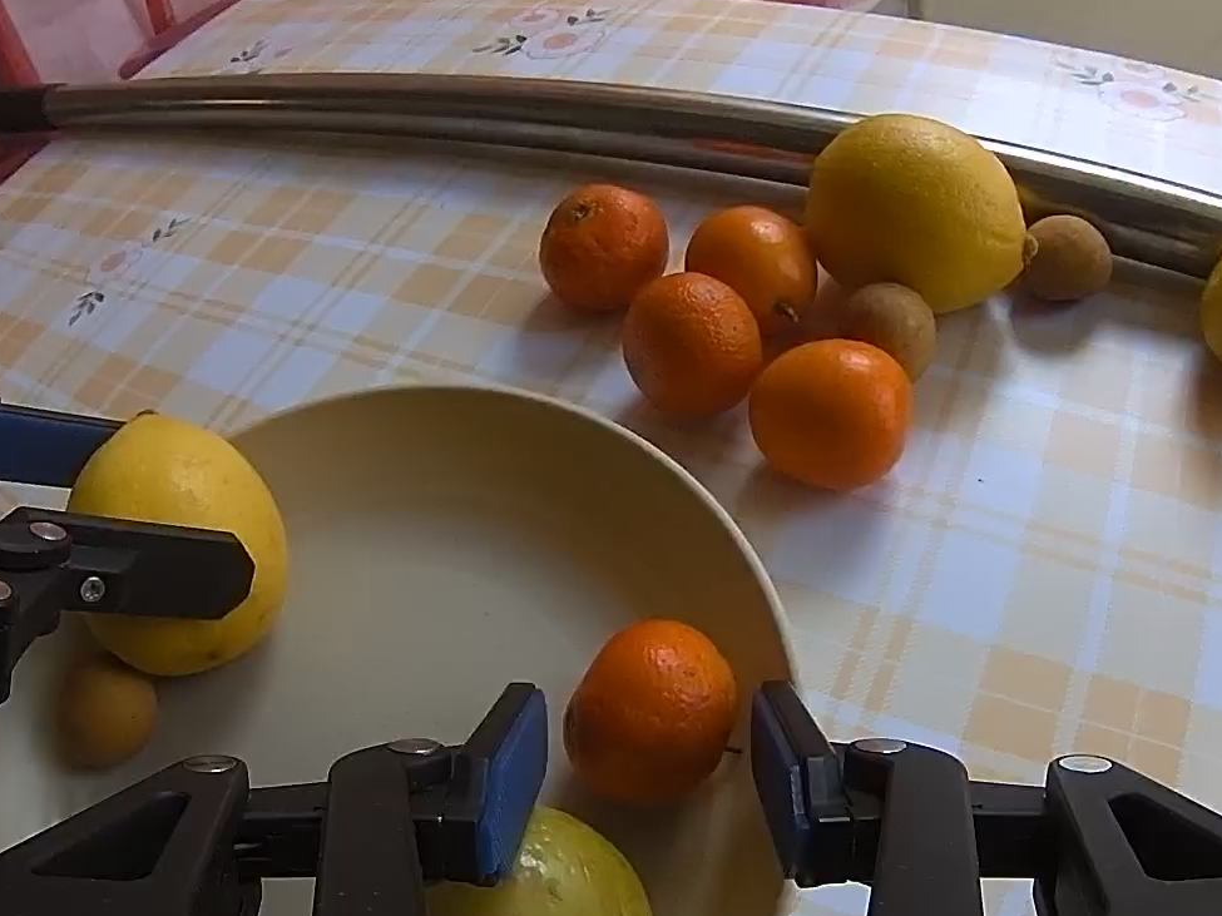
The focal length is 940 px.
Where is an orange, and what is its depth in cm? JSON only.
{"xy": [647, 726], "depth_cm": 16.0}
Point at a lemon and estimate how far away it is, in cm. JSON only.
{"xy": [905, 199], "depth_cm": 23.0}
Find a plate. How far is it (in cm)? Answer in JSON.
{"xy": [474, 539], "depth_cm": 22.8}
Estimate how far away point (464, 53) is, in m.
0.42
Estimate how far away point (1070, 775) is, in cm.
8.5
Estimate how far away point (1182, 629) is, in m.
0.19
